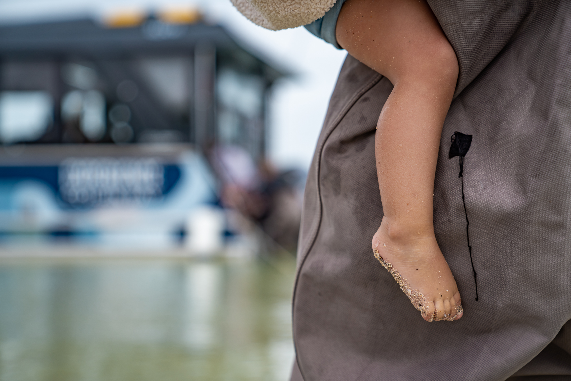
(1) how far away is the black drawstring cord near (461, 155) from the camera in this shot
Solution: ~866 millimetres
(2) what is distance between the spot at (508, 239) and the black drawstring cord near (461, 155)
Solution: ~107 millimetres
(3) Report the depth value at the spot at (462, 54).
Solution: ~856 millimetres
